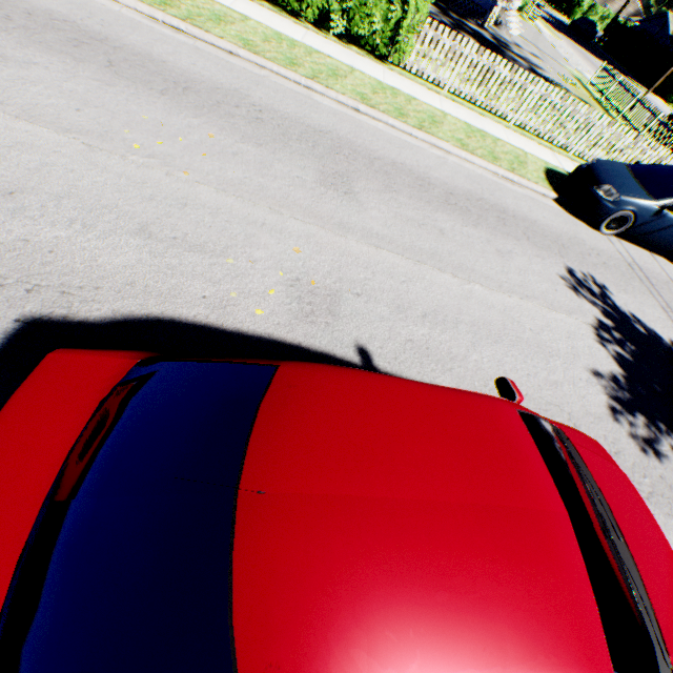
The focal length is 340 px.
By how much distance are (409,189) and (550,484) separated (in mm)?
5801

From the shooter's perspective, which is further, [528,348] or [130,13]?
[130,13]

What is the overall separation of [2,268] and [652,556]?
5822 millimetres

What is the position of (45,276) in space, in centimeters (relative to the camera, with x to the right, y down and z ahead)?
(-271, -56, 313)

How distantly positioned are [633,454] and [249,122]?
7.74 m

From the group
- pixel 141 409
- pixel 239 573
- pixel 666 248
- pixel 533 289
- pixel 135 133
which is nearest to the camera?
pixel 239 573

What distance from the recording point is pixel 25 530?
1.32 metres

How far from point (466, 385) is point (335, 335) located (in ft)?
5.83

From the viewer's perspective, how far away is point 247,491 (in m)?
1.32

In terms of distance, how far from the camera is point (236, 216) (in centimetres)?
441

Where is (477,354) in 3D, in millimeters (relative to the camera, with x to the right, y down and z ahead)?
(1932, 251, 4598)

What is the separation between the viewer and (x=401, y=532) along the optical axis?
1.37m

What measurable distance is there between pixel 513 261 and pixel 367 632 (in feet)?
21.5

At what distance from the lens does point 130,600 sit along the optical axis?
1150 mm

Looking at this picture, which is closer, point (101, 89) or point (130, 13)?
point (101, 89)

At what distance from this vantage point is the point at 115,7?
625cm

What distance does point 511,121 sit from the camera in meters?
11.0

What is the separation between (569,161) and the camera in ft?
35.6

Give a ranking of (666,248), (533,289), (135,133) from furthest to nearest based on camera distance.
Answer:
(666,248), (533,289), (135,133)

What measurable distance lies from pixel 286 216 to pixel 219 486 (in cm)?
412

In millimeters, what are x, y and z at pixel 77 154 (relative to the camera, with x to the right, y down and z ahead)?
(-3111, -2190, 4039)

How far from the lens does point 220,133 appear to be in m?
5.27

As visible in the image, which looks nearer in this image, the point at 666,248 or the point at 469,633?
the point at 469,633
